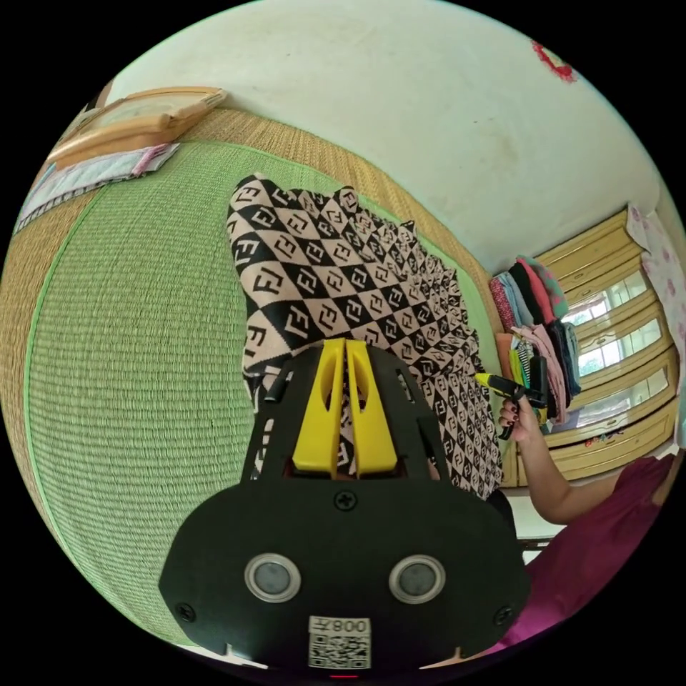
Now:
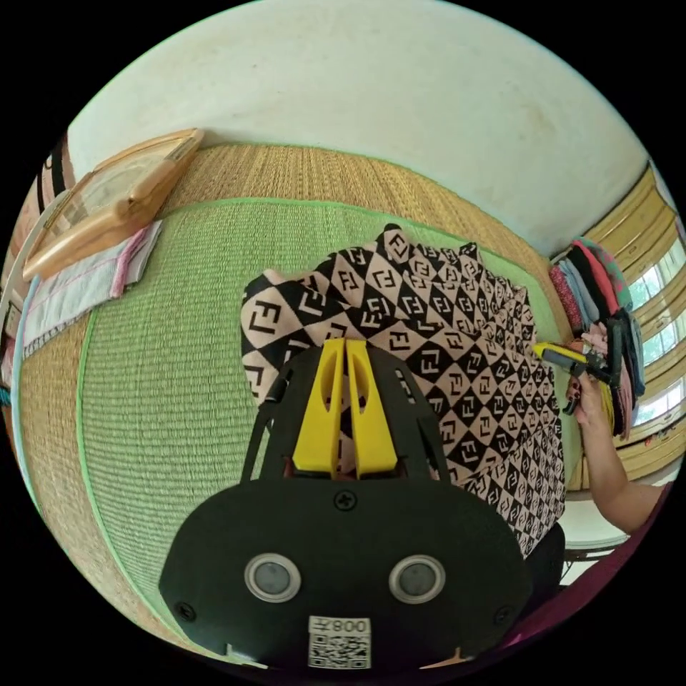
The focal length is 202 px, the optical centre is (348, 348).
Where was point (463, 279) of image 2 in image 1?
[397, 239]
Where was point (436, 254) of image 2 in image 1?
[380, 220]
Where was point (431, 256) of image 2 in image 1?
[374, 219]
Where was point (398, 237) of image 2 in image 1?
[350, 194]
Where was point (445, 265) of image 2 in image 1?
[384, 226]
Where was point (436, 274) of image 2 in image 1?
[375, 228]
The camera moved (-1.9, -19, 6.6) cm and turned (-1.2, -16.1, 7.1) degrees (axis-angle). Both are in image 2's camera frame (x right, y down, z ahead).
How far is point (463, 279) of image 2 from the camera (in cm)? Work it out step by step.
Same point in image 1: (397, 239)
Lens distortion: too large to triangulate
Estimated depth ≈ 39.8 cm
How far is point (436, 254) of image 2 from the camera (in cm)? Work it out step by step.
Same point in image 1: (380, 220)
Lens distortion: too large to triangulate
Estimated depth ≈ 40.0 cm
